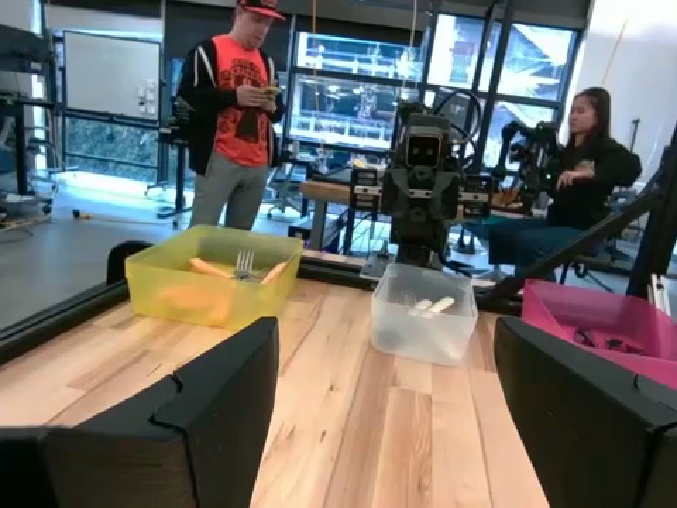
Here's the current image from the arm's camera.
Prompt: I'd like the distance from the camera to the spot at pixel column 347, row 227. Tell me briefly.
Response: Roughly 318 centimeters from the viewpoint.

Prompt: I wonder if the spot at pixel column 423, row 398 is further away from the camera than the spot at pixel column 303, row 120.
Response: nope

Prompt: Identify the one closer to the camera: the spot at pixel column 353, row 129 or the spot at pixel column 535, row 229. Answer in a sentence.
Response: The spot at pixel column 535, row 229 sits closer.

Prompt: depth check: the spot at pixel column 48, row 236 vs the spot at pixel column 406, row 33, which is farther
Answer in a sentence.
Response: The spot at pixel column 406, row 33 is further away.

